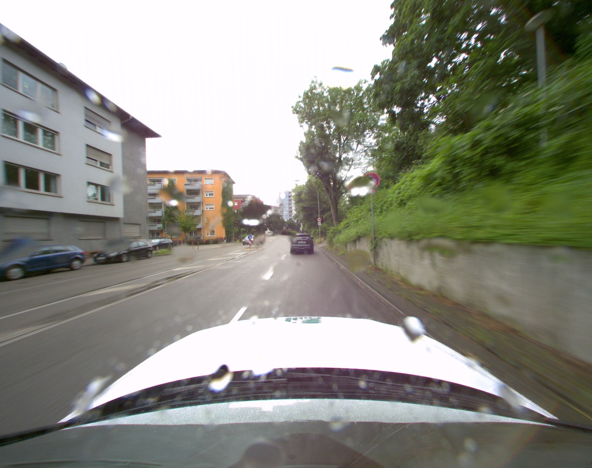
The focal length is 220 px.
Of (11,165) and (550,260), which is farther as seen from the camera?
(11,165)

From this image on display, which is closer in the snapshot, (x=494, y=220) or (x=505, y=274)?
(x=505, y=274)

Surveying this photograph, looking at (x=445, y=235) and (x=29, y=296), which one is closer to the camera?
(x=445, y=235)

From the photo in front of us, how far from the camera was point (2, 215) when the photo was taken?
12.7 metres

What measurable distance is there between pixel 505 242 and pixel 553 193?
4.36 ft

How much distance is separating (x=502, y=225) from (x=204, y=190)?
5069cm

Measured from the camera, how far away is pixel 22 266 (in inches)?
383

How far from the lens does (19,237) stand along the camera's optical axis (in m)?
13.5

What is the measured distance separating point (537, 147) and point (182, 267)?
40.3ft

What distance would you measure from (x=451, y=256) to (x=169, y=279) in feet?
27.7

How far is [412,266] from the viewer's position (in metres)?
5.53

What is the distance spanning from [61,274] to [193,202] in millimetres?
40724

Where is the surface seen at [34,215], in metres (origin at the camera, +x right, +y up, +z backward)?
(-17.02, 1.07, -14.20)

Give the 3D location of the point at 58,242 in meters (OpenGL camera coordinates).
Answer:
(-17.02, -0.65, -15.62)

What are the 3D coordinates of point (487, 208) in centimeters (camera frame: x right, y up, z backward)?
(365, 46, -432)

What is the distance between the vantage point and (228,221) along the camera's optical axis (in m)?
50.1

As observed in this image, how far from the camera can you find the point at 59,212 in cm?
1568

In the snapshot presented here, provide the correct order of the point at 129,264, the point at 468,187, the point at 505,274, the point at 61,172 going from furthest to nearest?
the point at 61,172 > the point at 129,264 > the point at 468,187 > the point at 505,274

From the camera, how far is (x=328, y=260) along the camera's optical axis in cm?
1221

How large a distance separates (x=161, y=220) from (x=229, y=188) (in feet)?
56.8

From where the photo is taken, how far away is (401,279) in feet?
19.2

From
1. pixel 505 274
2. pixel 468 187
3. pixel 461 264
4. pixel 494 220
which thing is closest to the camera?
pixel 505 274

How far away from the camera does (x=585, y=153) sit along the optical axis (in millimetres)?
3479
